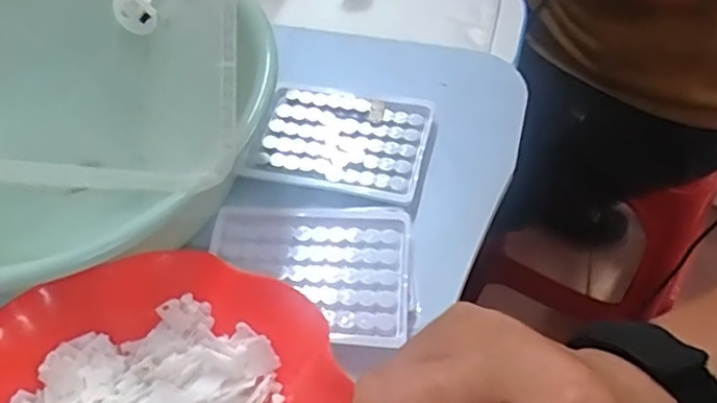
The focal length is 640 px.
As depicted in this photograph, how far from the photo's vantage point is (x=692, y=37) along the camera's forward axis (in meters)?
0.641

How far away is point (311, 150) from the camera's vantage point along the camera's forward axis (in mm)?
467

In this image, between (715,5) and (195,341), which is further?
(715,5)

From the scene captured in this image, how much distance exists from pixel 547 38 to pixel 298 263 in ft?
1.509

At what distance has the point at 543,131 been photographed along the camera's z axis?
72.2 centimetres

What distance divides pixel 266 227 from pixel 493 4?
370 mm

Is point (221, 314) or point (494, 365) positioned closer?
point (494, 365)

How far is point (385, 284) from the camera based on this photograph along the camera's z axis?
1.312 ft

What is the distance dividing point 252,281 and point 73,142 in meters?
0.211

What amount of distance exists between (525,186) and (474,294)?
1.192 ft

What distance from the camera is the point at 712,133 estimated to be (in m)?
0.723

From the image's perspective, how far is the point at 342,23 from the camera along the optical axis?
2.218ft

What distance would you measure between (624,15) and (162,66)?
0.440m

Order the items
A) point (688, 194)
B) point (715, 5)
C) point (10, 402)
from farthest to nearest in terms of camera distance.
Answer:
point (688, 194) > point (715, 5) > point (10, 402)

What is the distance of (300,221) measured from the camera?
429 millimetres

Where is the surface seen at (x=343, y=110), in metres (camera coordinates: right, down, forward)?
(-0.012, -0.069, 0.489)

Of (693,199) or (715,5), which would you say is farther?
(693,199)

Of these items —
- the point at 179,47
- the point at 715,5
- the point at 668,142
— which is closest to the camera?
the point at 179,47

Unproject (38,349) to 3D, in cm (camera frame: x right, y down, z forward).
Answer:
(-17.7, 8.2, 34.7)

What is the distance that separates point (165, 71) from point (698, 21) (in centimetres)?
49.2

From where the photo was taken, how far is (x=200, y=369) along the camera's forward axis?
1.159ft

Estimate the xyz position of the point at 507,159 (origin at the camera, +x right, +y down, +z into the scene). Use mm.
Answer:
(110, -31, 487)

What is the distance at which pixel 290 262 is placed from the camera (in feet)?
1.349
